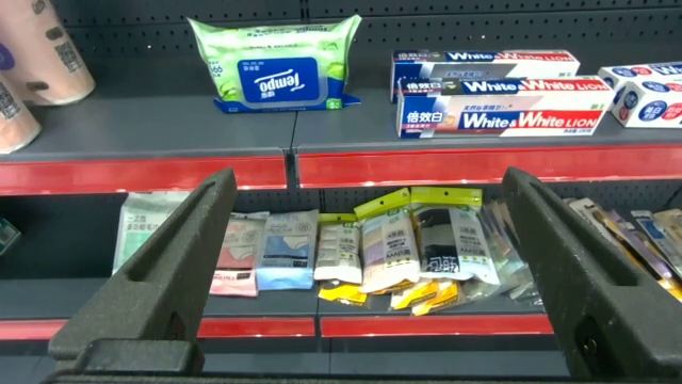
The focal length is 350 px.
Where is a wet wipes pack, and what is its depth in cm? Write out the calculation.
Pixel: (278, 65)
Edges: (208, 66), (346, 62)
Size in the image = √((346 - 208)² + (66 - 62)²) = 138 px
Actual size ≈ 16.3 cm
Depth = focal length × actual size / size in the image = 350 × 16.3 / 138 = 41.3 cm
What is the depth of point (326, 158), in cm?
38.5
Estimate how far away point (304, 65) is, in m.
0.407
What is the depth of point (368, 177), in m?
0.389
